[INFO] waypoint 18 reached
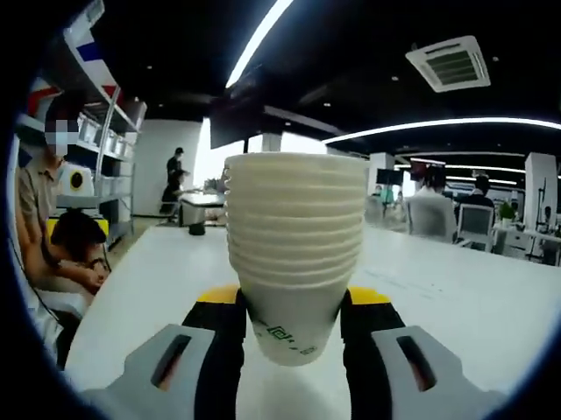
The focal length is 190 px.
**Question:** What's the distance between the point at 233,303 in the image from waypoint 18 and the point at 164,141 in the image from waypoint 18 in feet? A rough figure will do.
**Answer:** ~17 feet

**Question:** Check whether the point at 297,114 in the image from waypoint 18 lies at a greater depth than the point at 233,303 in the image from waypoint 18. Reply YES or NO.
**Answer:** YES

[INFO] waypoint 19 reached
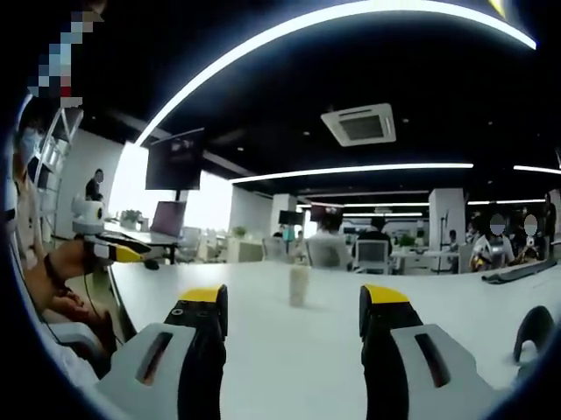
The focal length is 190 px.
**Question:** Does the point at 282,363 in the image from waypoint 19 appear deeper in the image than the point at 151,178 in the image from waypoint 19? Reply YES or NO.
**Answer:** NO

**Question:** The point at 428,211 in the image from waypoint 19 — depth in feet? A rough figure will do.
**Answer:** ~15 feet

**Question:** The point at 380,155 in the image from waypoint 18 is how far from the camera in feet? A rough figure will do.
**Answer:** ~18 feet

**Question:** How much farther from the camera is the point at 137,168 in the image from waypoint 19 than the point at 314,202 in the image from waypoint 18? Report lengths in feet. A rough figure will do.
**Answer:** 12 feet

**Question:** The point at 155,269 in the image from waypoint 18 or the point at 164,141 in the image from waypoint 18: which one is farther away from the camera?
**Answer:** The point at 164,141 in the image from waypoint 18

